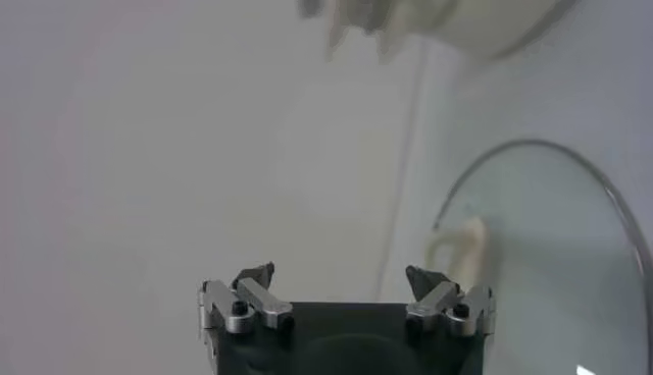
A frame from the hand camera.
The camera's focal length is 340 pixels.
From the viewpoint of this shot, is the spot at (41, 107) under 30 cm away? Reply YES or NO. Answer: NO
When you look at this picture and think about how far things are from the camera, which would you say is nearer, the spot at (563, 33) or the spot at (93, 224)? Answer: spot at (563, 33)
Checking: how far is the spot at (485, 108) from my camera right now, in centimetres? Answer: 37.3
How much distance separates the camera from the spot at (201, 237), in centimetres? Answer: 59.9
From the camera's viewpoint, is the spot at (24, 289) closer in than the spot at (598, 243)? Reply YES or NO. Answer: NO
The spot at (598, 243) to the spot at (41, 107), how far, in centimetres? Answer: 79.5
